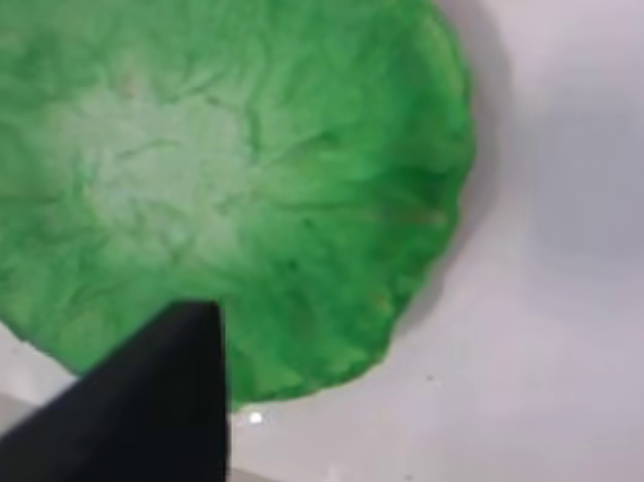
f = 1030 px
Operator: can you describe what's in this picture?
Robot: a blurry close-up of a round, wrinkled green piece that looks like lettuce, with a paler middle, lying on a shiny white surface with a black gripper part at the lower left.
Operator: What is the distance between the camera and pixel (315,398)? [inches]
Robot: approx. 10.3 inches
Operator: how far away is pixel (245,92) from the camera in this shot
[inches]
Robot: approx. 8.7 inches
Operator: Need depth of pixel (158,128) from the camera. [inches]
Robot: approx. 9.1 inches
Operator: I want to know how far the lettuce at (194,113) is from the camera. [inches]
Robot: approx. 8.9 inches
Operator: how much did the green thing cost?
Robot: can't tell from the photo
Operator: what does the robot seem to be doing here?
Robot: it seems to be reaching for or positioning over a round green leafy-looking piece on a white surface.
